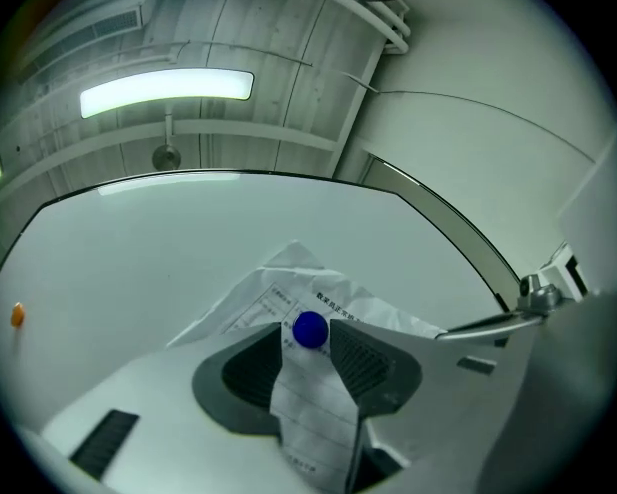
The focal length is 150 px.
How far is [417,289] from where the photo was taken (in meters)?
0.190

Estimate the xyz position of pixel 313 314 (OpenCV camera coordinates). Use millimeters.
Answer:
(4, 56, 118)

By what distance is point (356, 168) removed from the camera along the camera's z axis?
1609 mm

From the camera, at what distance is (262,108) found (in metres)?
1.002

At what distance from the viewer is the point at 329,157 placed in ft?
5.003

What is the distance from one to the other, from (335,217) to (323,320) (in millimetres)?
193

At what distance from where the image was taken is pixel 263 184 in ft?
0.931

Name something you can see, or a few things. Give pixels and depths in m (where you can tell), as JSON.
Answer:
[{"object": "blue magnet", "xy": [310, 330], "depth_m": 0.105}, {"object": "sheet", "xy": [308, 410]}]

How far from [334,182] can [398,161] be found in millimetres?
1150

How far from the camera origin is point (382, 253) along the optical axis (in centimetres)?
22.8

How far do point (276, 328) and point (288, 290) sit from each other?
47 mm

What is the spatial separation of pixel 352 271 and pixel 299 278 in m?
0.070

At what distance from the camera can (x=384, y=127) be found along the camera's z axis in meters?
1.127

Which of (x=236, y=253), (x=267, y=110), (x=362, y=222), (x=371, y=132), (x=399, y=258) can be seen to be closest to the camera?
(x=236, y=253)

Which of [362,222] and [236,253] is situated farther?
[362,222]

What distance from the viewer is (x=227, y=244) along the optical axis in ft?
0.510

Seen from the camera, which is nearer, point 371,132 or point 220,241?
point 220,241

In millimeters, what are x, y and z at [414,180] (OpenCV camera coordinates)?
(1016, -637, 1201)
